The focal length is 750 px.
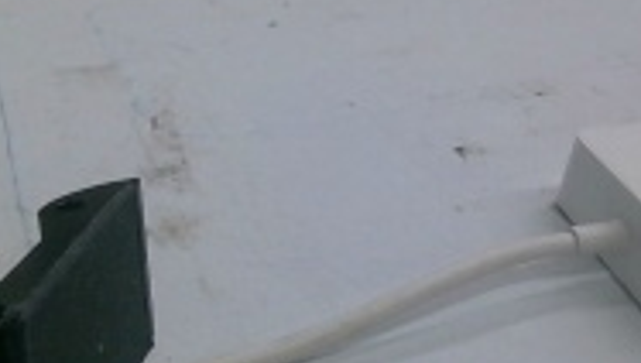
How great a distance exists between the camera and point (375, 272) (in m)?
0.240

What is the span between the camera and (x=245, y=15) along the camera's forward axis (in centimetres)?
42.8

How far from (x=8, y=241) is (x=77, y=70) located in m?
0.134

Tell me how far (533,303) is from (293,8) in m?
0.264

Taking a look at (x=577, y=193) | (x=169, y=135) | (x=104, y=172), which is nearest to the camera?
(x=577, y=193)

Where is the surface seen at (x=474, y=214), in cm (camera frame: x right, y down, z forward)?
(5.6, 1.2, 27.0)

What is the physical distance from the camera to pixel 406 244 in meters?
0.254

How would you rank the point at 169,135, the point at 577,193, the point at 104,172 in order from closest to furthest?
the point at 577,193 < the point at 104,172 < the point at 169,135

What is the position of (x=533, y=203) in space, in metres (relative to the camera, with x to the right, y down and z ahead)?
(0.080, 0.009, 0.278)

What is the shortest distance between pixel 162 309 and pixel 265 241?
1.78 inches

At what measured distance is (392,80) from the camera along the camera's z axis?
365mm

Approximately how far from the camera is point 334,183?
28.3cm

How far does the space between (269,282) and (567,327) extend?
9.2cm

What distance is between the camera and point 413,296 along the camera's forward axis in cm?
21.4

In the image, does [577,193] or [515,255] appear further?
[577,193]

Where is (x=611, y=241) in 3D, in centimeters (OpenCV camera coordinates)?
(9.3, 1.9, 23.5)

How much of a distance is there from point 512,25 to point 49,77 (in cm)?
25.7

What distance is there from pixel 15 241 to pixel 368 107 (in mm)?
162

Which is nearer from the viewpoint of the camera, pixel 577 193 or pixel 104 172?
pixel 577 193

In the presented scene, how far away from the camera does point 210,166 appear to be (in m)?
0.290

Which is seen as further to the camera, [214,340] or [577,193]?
[577,193]

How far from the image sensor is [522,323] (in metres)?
0.222

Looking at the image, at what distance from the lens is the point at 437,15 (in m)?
0.445
